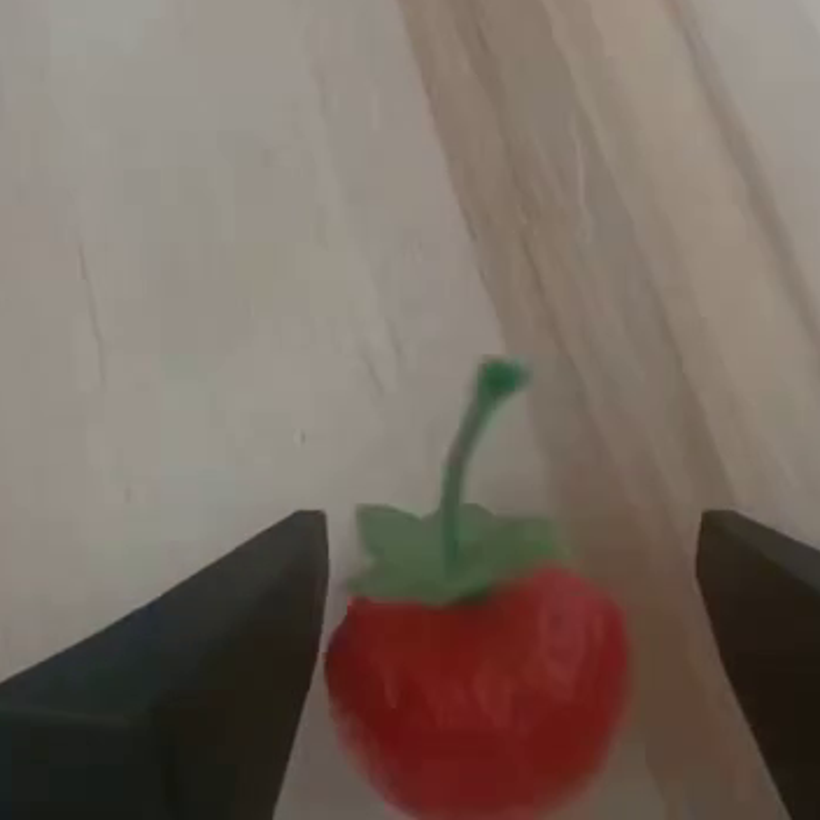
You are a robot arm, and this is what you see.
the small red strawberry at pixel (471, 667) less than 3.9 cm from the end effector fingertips Yes
